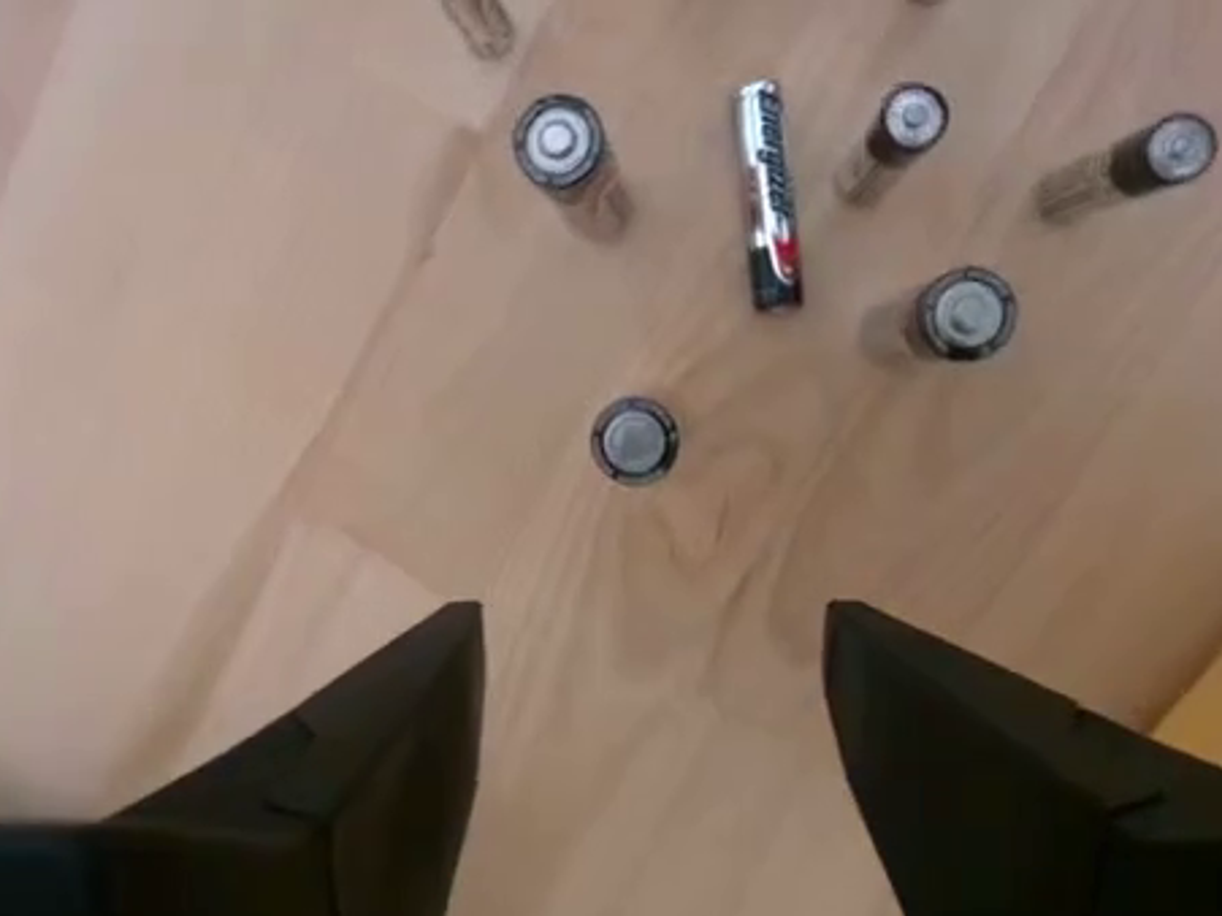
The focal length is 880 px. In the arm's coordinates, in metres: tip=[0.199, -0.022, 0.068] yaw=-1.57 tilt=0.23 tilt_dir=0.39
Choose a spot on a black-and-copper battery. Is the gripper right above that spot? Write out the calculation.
Black-and-copper battery: pixel (1163, 153)
Spot straight below the gripper: (666, 537)
Gap right in the picture ≈ 0.071 m
Gap up in the picture ≈ 0.066 m
Picture right, in the arm's axes = (cos(yaw), sin(yaw)) = (cos(-1.57), sin(-1.57)) = (0.001, -1.000)
Picture up, in the arm's axes = (-sin(yaw), cos(yaw)) = (1.000, 0.001)
Move = gap right × picture right + gap up × picture up = 0.071 × (0.001, -1.000) + 0.066 × (1.000, 0.001) = (0.066, -0.071) m
Target = tip + move = (0.199, -0.022) + (0.066, -0.071) = (0.265, -0.093) m
Length of the move = √(0.066² + (-0.071)²) = 0.097 m
Lined up (within 0.02 m)? 0.097 ≥ 0.02, so no
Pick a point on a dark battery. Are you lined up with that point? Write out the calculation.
Dark battery: pixel (965, 307)
Spot straight below the gripper: (666, 537)
Gap right in the picture ≈ 0.043 m
Gap up in the picture ≈ 0.044 m
Picture right, in the arm's axes = (cos(yaw), sin(yaw)) = (cos(-1.57), sin(-1.57)) = (0.001, -1.000)
Picture up, in the arm's axes = (-sin(yaw), cos(yaw)) = (1.000, 0.001)
Move = gap right × picture right + gap up × picture up = 0.043 × (0.001, -1.000) + 0.044 × (1.000, 0.001) = (0.044, -0.043) m
Target = tip + move = (0.199, -0.022) + (0.044, -0.043) = (0.243, -0.065) m
Length of the move = √(0.044² + (-0.043)²) = 0.062 m
Lined up (within 0.02 m)? 0.062 ≥ 0.02, so no
